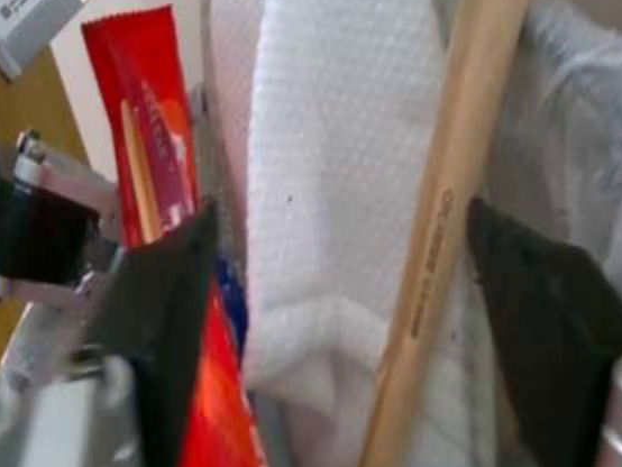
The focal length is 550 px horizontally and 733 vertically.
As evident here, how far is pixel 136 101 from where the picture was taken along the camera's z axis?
0.593 feet

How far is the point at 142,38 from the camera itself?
18.3cm

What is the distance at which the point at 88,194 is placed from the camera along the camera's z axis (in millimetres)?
193

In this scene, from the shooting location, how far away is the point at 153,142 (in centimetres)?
17.9

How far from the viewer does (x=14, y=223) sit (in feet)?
0.590

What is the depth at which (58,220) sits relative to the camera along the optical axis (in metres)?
0.189
